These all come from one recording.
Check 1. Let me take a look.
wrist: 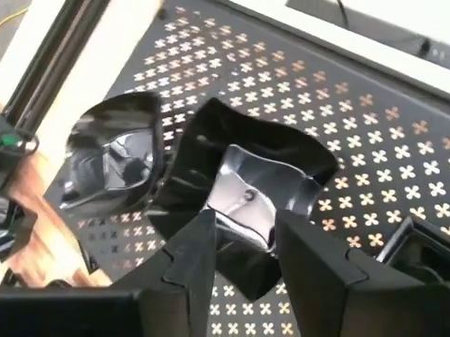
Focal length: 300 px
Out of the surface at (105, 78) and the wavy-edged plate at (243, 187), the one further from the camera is the surface at (105, 78).
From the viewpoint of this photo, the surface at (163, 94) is 23.6 cm away.
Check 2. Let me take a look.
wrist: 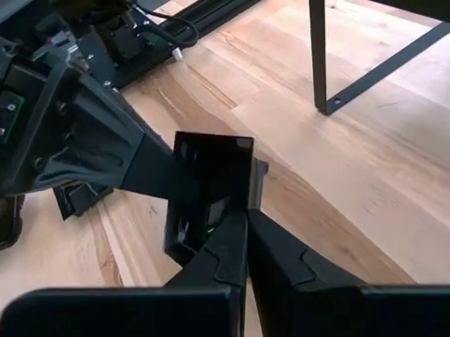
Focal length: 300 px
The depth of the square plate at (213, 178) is 14.4 cm.
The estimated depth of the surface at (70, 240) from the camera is 30.0 cm.
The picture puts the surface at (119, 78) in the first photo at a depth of 25.7 cm.
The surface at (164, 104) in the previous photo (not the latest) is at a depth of 23.4 cm.
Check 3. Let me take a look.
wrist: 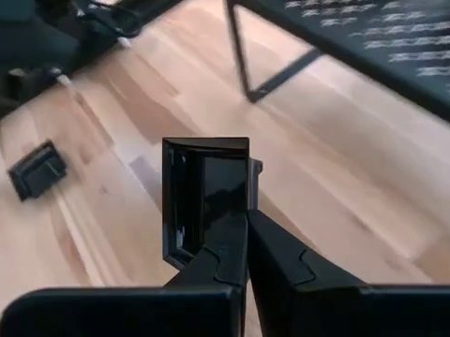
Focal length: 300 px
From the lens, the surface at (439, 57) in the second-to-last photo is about 29.5 cm away.
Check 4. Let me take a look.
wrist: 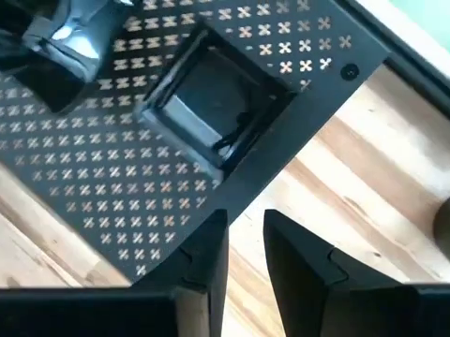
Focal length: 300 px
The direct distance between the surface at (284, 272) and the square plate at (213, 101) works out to 11.3 cm.
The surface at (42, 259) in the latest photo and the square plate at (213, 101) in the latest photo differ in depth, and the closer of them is the square plate at (213, 101) in the latest photo.
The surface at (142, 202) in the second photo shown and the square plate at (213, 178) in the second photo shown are 17.7 cm apart.
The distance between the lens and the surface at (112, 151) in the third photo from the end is 13.7 cm.
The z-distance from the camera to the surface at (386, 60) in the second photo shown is 31.3 cm.
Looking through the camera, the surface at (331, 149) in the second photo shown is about 27.1 cm away.
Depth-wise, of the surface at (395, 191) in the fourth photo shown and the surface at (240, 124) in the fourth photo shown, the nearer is the surface at (240, 124) in the fourth photo shown.
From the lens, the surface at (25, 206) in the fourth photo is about 35.8 cm away.
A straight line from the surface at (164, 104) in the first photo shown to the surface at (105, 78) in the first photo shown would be 26.7 cm long.
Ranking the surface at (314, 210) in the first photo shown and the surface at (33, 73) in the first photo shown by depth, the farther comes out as the surface at (33, 73) in the first photo shown.
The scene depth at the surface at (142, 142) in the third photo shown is 35.3 cm.
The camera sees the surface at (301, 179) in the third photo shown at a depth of 28.3 cm.
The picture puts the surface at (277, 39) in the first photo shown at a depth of 20.3 cm.
